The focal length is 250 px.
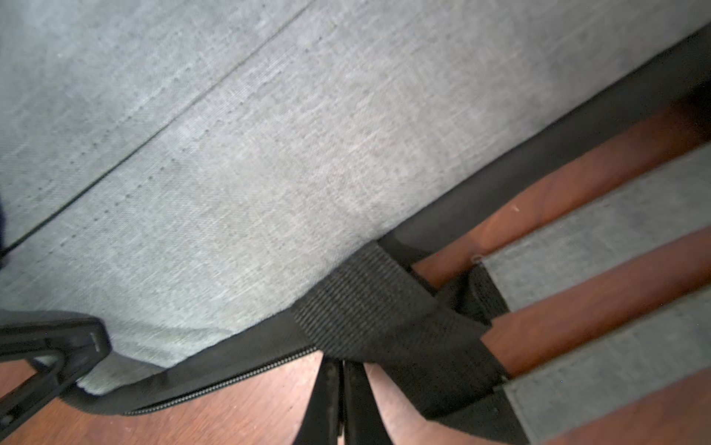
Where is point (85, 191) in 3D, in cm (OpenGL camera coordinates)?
(-10.8, 1.1, -10.2)

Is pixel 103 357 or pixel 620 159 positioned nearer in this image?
pixel 620 159

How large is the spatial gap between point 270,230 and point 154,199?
4.8cm

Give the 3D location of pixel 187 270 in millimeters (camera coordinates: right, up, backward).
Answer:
(-62, -18, -96)

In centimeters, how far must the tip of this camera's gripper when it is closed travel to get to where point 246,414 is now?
6.1

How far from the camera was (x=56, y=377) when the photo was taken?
9.7 centimetres

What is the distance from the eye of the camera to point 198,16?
0.287ft

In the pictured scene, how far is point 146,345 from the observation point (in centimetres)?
10.7

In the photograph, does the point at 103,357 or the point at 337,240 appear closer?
the point at 337,240

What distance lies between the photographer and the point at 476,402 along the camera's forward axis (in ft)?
0.310

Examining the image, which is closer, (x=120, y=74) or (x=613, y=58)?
(x=613, y=58)

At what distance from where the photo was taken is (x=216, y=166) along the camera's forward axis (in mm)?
91

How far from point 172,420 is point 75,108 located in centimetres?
13.8

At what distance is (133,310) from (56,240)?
44 mm

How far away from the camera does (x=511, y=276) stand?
0.086m

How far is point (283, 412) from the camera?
11.1cm

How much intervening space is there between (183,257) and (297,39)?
8.4 cm

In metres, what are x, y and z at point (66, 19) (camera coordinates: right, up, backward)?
(-0.106, 0.071, -0.093)

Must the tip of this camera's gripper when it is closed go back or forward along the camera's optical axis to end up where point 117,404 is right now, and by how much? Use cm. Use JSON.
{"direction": "forward", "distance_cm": 1.9}

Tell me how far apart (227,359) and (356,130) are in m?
0.098

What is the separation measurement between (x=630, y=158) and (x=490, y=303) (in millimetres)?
61

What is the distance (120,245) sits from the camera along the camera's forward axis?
10.0 cm

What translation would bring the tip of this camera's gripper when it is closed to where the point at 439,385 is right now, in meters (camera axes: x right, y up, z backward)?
(0.035, -0.009, -0.002)

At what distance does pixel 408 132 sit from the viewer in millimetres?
81

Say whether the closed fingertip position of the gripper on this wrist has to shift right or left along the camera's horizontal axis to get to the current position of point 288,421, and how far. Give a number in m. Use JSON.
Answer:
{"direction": "left", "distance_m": 0.027}
